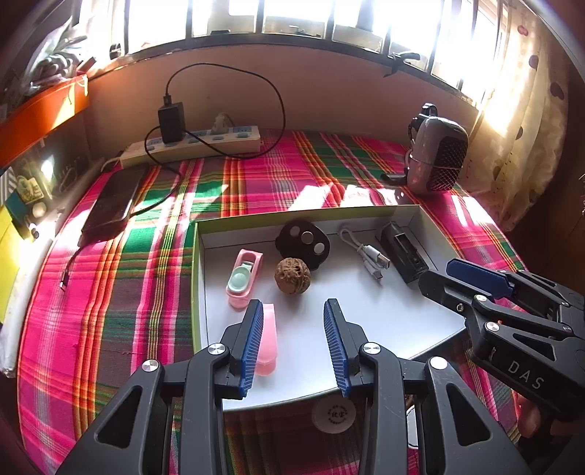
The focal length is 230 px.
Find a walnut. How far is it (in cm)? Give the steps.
Position in the image: (292, 276)
Endpoints: (274, 274), (310, 278)
Apparent span = √((310 - 274)² + (278 - 274)²) = 36 px
Real span ≈ 2.7 cm
Depth = focal length × real span / apparent span = 230 × 2.7 / 36 = 17.2 cm
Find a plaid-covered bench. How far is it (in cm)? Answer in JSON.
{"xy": [120, 292], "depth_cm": 16.0}
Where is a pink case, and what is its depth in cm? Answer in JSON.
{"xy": [243, 277], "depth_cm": 15.9}
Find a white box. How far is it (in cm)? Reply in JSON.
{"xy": [416, 219], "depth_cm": 23.6}
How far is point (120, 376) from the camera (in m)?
0.112
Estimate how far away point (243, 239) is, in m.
0.202
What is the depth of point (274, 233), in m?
0.207
